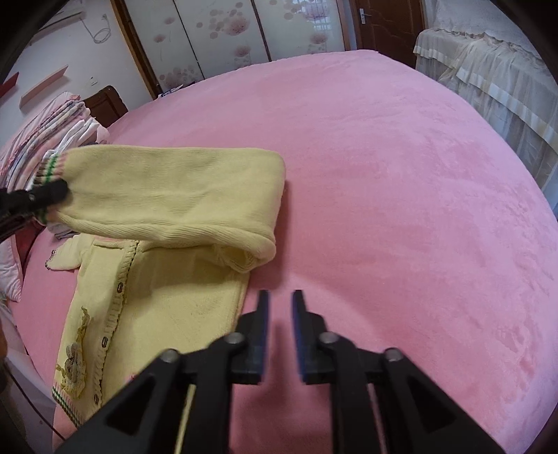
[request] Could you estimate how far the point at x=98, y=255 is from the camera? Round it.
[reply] 9 in
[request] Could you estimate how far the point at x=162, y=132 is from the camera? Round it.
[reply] 20 in
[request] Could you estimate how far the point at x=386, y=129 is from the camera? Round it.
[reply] 10 in
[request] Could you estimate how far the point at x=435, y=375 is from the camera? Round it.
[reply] 4 in
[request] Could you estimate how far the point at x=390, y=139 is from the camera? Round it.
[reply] 9 in
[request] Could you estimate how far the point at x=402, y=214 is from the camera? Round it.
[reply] 7 in
